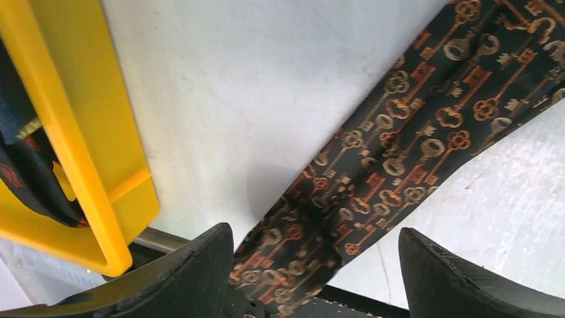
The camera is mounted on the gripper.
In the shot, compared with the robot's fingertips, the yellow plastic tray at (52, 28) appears higher.
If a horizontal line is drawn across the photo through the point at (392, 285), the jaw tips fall above it.
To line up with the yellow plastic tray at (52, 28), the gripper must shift left.
